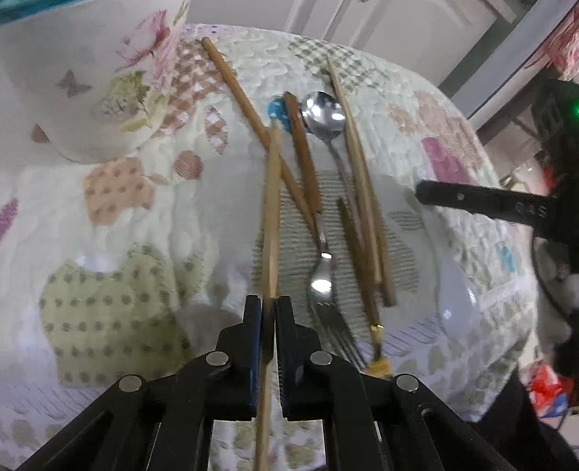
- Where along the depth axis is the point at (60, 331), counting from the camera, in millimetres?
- Its depth is about 100 mm.
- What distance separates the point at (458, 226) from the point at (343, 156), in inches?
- Close to 5.2 in.
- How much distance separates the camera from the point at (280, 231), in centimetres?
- Estimated at 16.4 cm.
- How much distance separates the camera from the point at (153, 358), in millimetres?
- Maybe 113 mm.
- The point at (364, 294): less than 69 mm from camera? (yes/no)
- No
